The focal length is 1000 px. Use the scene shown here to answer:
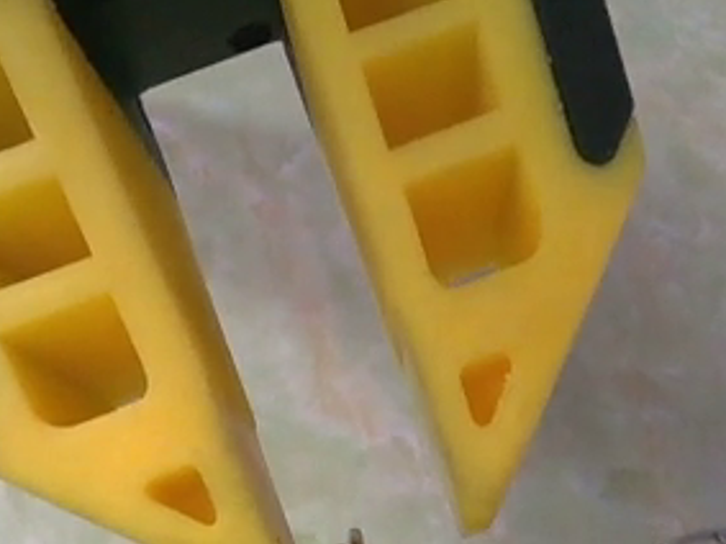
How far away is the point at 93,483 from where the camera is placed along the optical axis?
8.8 cm

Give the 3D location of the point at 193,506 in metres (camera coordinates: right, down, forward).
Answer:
(-0.016, 0.022, 0.090)

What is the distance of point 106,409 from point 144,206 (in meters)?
0.022

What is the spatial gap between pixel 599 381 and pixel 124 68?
0.254 meters

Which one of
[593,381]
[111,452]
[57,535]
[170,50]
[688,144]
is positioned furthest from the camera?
[688,144]

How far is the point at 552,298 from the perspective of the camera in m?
0.090

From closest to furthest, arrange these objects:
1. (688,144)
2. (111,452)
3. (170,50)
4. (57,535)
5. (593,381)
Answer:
(111,452) < (170,50) < (57,535) < (593,381) < (688,144)

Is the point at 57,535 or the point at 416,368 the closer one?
the point at 416,368

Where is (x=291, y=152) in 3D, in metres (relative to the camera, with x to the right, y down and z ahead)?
(-0.029, -0.048, 0.408)

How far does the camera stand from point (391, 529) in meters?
0.317

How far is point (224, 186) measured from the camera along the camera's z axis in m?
0.395

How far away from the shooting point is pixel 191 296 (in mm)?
106

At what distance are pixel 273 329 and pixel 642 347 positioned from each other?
0.440 feet

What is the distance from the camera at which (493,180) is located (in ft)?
0.306

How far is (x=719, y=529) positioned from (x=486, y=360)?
264mm

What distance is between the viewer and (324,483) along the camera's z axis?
32.5 centimetres

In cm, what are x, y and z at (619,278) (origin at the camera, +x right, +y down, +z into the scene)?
(9.7, 0.3, 38.2)

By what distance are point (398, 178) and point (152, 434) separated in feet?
0.103

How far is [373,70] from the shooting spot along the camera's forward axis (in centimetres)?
8.9

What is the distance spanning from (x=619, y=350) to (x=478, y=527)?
11.13 inches

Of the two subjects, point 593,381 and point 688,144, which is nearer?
point 593,381

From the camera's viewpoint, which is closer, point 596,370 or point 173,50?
point 173,50

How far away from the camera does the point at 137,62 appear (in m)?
0.141
